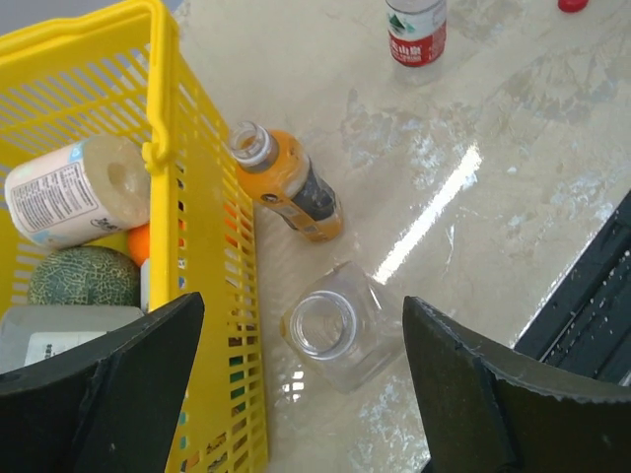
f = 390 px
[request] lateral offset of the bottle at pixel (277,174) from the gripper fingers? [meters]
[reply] Left: 0.025 m.
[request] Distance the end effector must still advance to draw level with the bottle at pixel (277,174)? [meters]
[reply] 0.159 m.
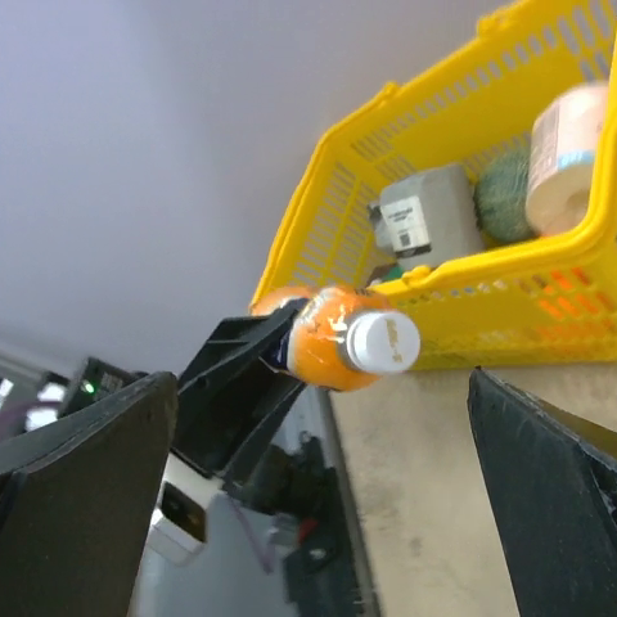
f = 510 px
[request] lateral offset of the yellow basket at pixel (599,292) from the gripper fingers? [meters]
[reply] Right: 0.204 m.
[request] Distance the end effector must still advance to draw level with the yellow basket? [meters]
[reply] 0.169 m.
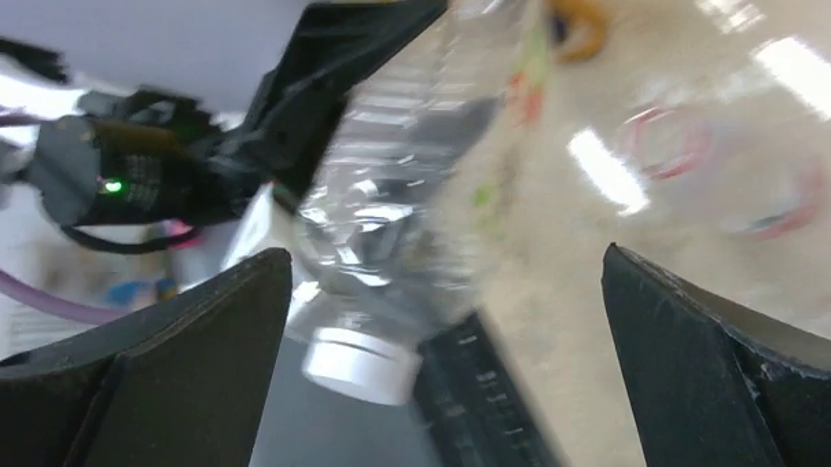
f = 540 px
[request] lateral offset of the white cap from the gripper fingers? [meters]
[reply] Left: 0.030 m.
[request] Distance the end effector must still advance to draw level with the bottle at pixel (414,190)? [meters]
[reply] 0.056 m.
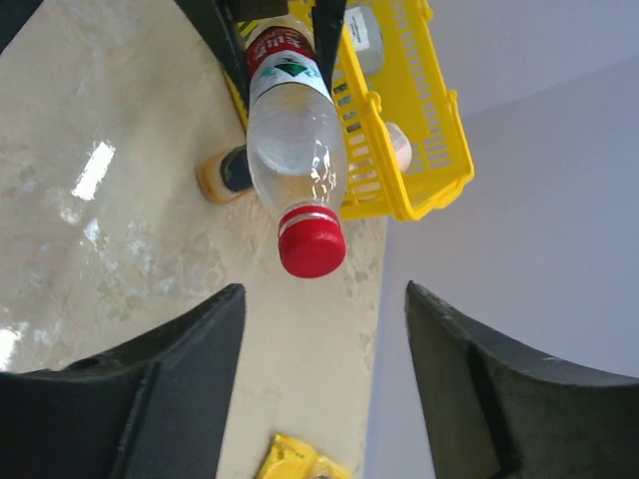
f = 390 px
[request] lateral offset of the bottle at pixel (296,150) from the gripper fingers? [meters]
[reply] Left: 0.015 m.
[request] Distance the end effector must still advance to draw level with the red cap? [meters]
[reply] 0.033 m.
